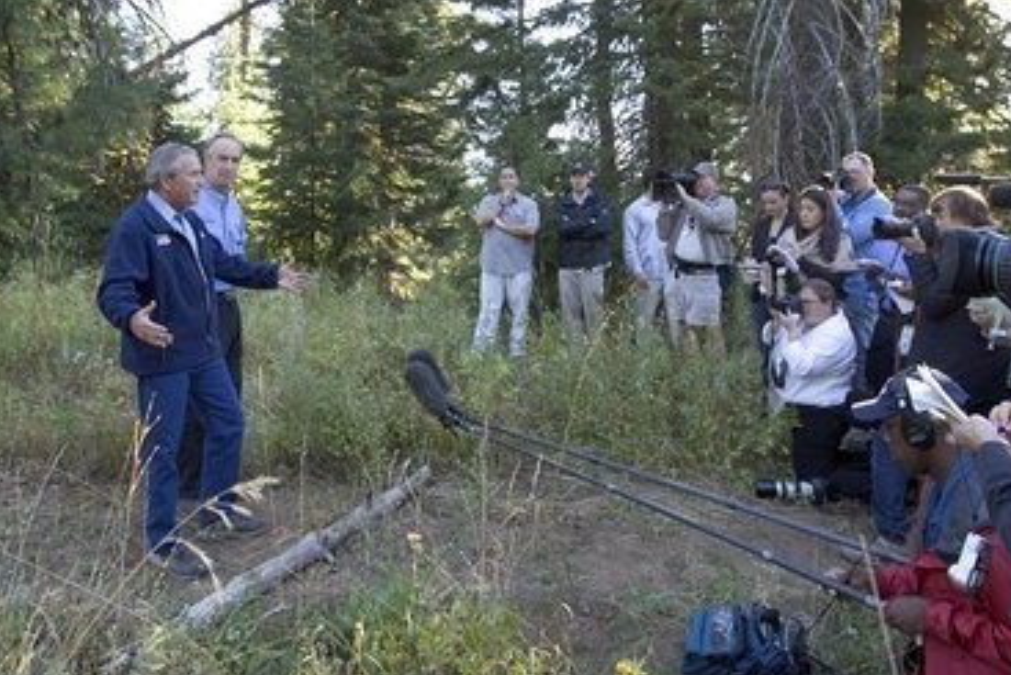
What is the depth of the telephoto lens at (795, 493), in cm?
579.7
